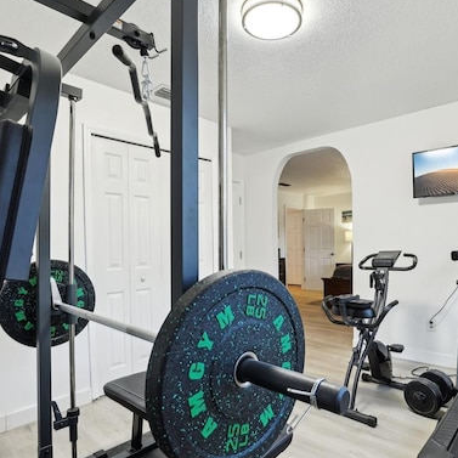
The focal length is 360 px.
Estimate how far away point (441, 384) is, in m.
2.398
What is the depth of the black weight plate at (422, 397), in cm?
233.6
